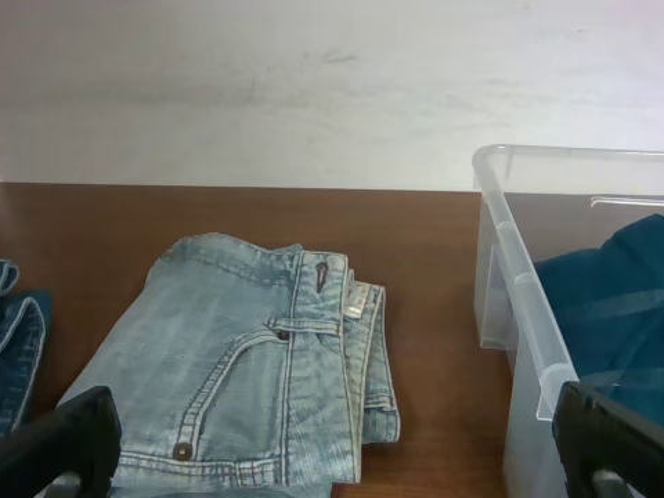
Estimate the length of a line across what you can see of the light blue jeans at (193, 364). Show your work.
Physical span ≈ 19.7 cm
Edges: (87, 365), (386, 363)
Apparent span = √((386 - 87)² + (365 - 363)²) = 299 px
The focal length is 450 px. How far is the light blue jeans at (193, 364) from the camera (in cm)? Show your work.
Distance = focal length · physical span / apparent span = 450 · 19.7 / 299 = 29.6 cm
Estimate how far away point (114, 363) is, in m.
0.286
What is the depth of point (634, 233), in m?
0.312
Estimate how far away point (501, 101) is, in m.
0.562
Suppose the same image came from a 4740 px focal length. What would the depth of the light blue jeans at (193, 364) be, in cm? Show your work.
Distance = focal length · physical span / apparent span = 4740 · 19.7 / 299 = 312.3 cm
